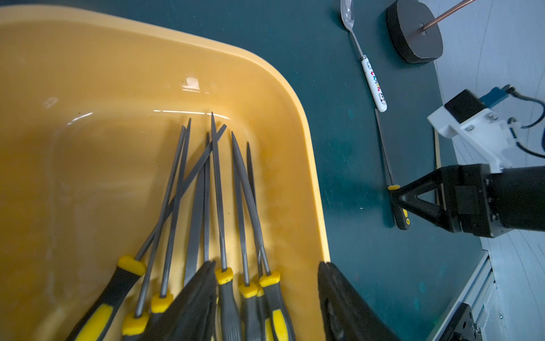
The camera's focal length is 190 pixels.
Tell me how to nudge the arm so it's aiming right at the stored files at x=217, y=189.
43 mm left, 3 mm up.
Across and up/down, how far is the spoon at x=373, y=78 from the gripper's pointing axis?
158 mm right, 69 mm up.
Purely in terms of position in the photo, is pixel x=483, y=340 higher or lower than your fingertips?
Lower.
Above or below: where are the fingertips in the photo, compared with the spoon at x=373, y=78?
Below.
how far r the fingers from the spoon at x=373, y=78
308 mm.
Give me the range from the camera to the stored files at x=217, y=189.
154 mm.
